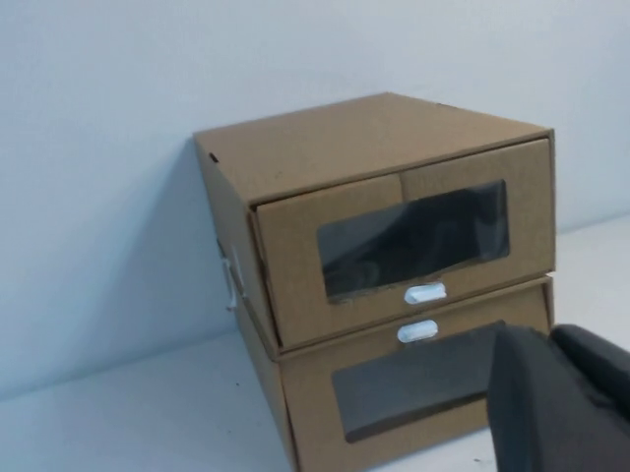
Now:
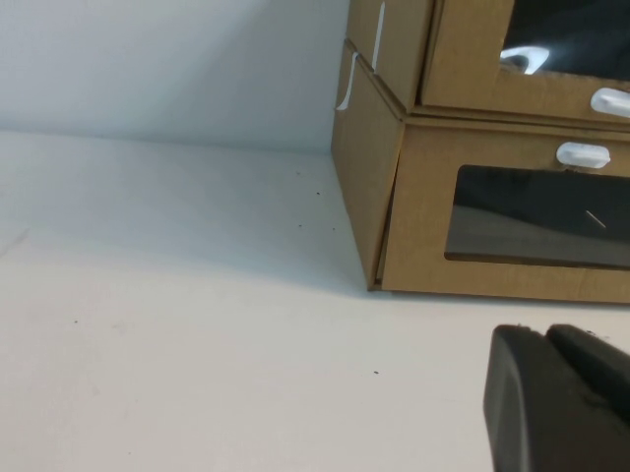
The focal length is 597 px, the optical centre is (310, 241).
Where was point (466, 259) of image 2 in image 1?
[364, 434]
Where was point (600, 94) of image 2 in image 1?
[410, 293]
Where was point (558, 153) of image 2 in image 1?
[399, 337]
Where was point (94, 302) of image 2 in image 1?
out of view
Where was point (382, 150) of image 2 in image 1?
[269, 373]
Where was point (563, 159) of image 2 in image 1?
[404, 340]
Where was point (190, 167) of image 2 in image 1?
[119, 398]
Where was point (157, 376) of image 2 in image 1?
out of view
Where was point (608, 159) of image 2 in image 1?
[437, 327]
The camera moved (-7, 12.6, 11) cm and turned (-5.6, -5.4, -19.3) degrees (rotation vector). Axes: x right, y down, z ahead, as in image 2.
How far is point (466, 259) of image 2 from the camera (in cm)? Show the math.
In image 1: (364, 434)
Lens distortion: small
Corrected for the turn = (364, 434) rotated by (5.6, 5.4, 19.3) degrees = (362, 390)
Parallax in y = 390 - 259 = 131 px
Pixels from centre = 390 - 241 = 149 px
Depth = (focal length × move down - pixels from centre × move ahead) / parallax = (597 × 12.6 - 149 × 11) / 131 = (7522.2 - 1639) / 131 = 5883.2 / 131 = 44.9 cm
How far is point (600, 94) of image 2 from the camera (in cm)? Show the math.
In image 1: (410, 293)
Lens distortion: small
Corrected for the turn = (410, 293) rotated by (5.6, 5.4, 19.3) degrees = (454, 276)
Parallax in y = 276 - 94 = 182 px
Pixels from centre = 276 - 241 = 35 px
Depth = (focal length × move down - pixels from centre × move ahead) / parallax = (597 × 12.6 - 35 × 11) / 182 = (7522.2 - 385) / 182 = 7137.2 / 182 = 39.2 cm
